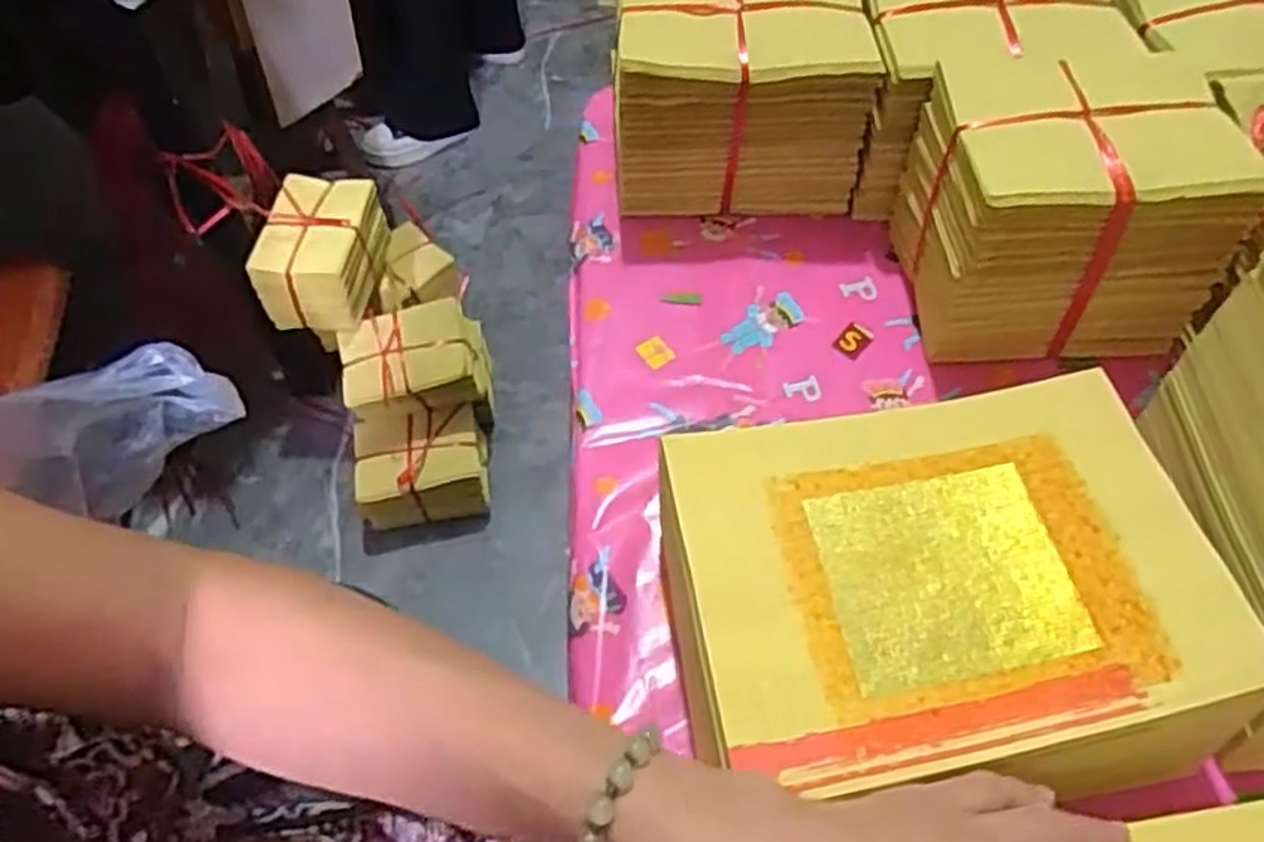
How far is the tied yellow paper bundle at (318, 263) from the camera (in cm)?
117.4
